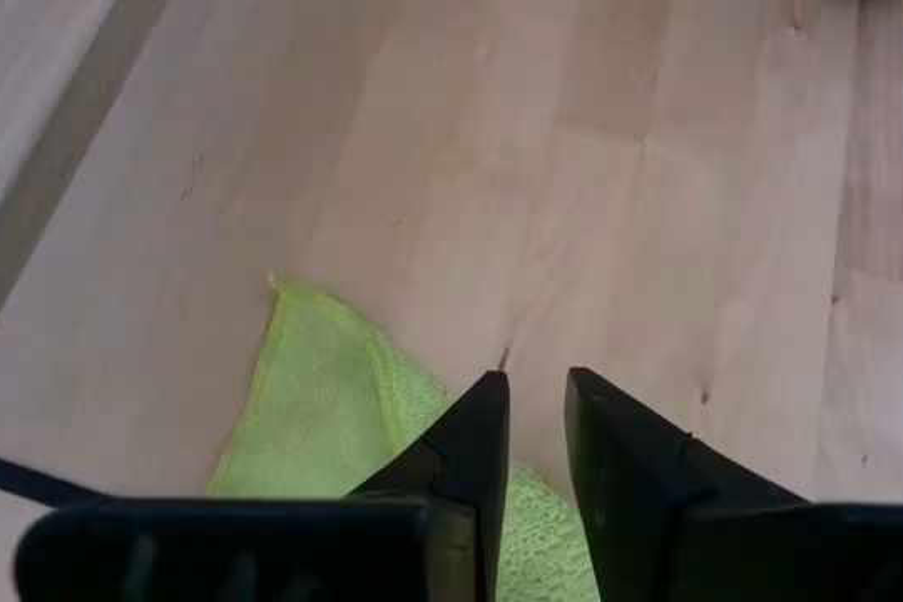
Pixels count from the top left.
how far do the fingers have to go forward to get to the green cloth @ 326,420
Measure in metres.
0.100
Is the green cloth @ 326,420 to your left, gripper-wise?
yes
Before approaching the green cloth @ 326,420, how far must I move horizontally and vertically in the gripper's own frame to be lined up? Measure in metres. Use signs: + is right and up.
-0.074, -0.067
